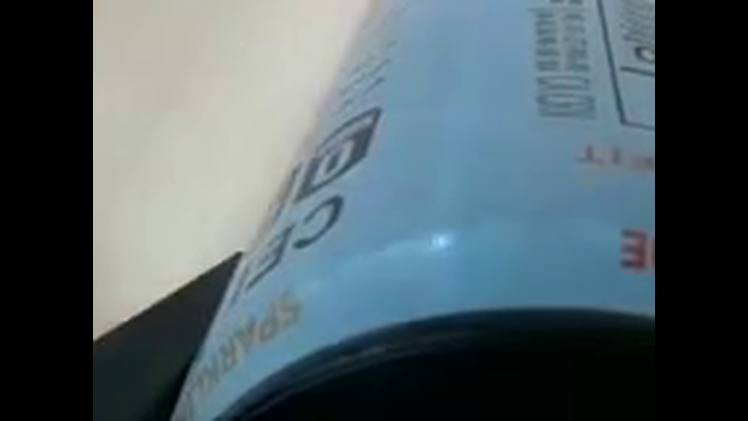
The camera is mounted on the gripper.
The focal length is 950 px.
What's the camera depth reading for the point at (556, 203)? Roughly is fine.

6 cm

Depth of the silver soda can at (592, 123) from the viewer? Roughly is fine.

7 cm

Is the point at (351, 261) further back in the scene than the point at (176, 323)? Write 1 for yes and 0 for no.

0

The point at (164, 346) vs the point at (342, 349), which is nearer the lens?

The point at (342, 349)

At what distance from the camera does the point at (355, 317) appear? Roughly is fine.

6 cm

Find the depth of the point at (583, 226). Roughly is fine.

6 cm

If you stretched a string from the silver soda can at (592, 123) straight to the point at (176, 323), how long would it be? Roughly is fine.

4 cm

